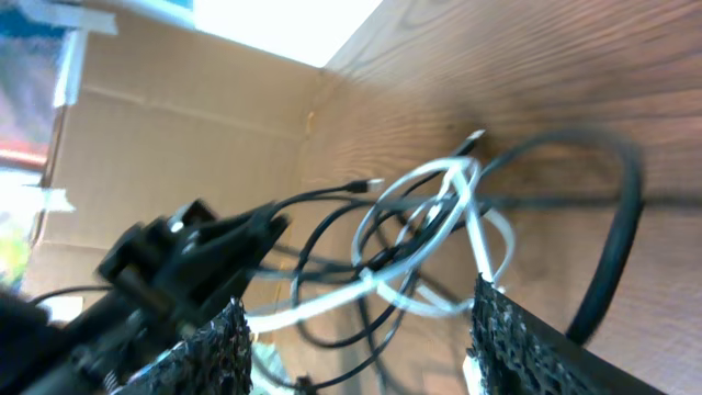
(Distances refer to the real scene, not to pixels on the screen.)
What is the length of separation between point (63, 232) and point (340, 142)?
695 millimetres

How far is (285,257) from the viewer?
1019mm

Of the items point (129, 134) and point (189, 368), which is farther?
point (129, 134)

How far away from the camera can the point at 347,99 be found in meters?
0.759

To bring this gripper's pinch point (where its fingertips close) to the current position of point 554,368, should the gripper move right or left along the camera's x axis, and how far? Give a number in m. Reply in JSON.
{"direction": "right", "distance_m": 0.036}

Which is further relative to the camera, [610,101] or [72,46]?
[72,46]

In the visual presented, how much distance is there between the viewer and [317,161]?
35.07 inches

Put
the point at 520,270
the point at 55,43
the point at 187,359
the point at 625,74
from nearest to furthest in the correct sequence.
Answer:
1. the point at 187,359
2. the point at 625,74
3. the point at 520,270
4. the point at 55,43

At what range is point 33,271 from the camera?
0.817 metres

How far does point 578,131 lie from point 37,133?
3.449ft

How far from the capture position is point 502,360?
0.214 feet

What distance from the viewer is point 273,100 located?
100.5 cm

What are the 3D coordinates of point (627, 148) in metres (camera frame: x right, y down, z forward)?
(0.171, -0.029, 0.215)

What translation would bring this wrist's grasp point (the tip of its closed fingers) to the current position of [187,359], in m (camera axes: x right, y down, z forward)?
(-0.030, -0.004, -0.029)

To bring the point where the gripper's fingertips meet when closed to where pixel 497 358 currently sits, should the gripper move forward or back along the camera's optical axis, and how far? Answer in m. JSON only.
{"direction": "back", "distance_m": 0.027}

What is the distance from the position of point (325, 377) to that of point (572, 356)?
1.998 feet

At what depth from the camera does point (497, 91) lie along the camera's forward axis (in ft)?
1.087

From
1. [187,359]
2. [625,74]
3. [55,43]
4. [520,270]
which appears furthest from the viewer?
[55,43]

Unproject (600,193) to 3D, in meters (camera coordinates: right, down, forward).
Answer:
(0.162, -0.001, 0.226)

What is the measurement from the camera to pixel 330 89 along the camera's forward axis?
90.2cm

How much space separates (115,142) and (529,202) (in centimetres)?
93.7

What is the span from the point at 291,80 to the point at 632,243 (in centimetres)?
95.2

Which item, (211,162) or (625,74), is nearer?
(625,74)

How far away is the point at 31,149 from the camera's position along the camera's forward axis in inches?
31.93

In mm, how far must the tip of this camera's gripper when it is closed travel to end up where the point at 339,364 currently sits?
513

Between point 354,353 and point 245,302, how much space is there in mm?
583

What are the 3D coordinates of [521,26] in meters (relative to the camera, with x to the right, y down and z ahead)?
(0.156, -0.152, 0.318)
